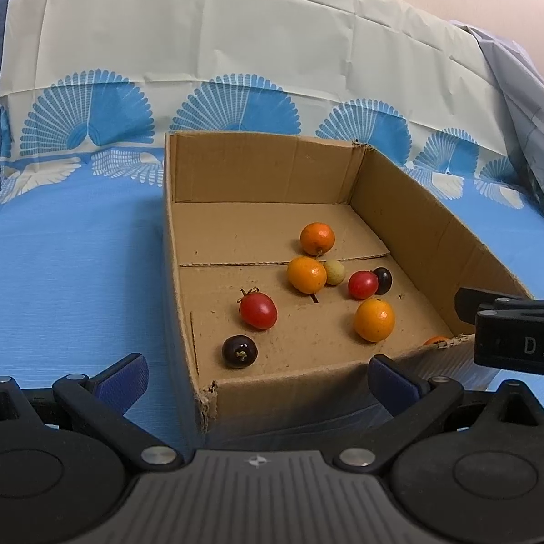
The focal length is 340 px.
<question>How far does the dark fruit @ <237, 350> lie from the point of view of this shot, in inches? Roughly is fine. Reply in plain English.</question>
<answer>From where the picture was taken, the dark fruit @ <237, 350> is about 10 inches away.</answer>
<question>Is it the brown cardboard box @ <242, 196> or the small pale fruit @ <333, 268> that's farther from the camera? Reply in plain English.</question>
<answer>In this photo, of the brown cardboard box @ <242, 196> and the small pale fruit @ <333, 268>, the more distant one is the brown cardboard box.</answer>
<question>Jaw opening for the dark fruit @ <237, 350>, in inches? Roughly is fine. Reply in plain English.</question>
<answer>To grasp the dark fruit @ <237, 350>, the gripper must open about 1 inch.</answer>
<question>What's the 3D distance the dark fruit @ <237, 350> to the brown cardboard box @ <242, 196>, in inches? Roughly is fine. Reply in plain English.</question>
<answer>The Euclidean distance from the dark fruit @ <237, 350> to the brown cardboard box @ <242, 196> measures 11 inches.</answer>
